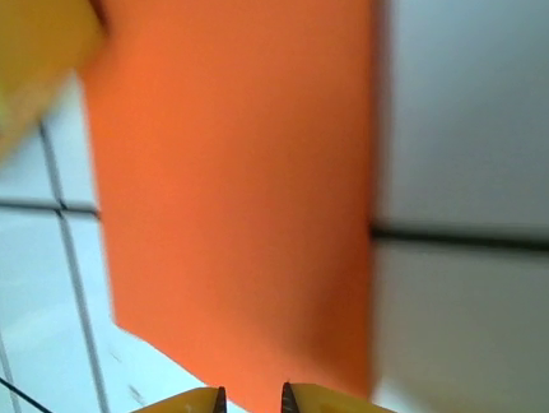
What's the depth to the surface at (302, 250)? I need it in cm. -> 10.4 centimetres from the camera.
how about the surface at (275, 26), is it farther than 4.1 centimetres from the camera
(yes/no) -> Yes.
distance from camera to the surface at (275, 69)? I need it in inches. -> Looks like 3.8 inches.
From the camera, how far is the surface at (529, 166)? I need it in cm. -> Looks like 7.4 centimetres.
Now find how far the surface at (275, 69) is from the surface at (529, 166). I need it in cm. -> Around 4.8 centimetres, point to point.
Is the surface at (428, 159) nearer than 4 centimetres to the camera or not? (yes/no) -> No.
